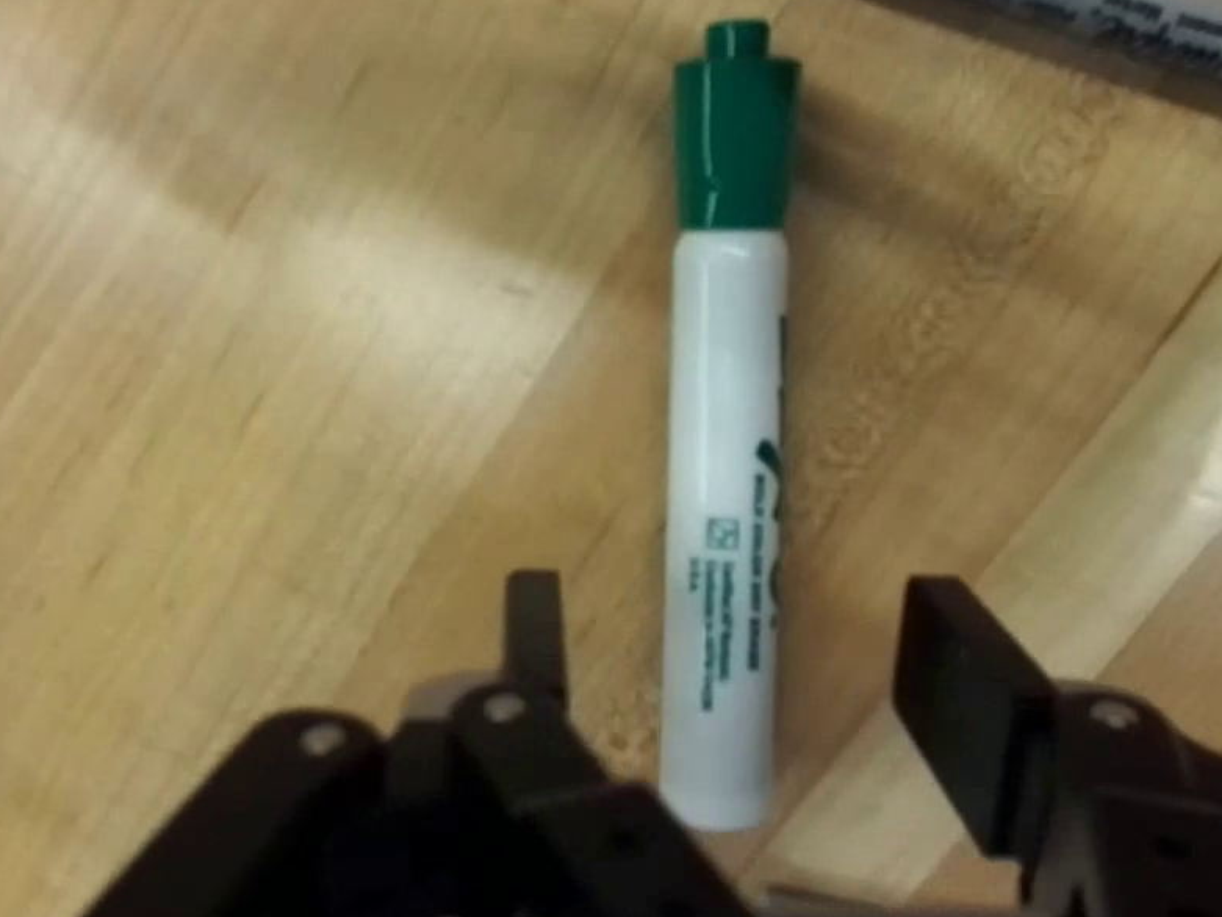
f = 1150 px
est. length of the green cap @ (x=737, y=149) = 0.03 m
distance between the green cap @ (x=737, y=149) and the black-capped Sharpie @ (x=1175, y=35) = 0.06 m
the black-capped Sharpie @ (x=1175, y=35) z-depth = 0.16 m
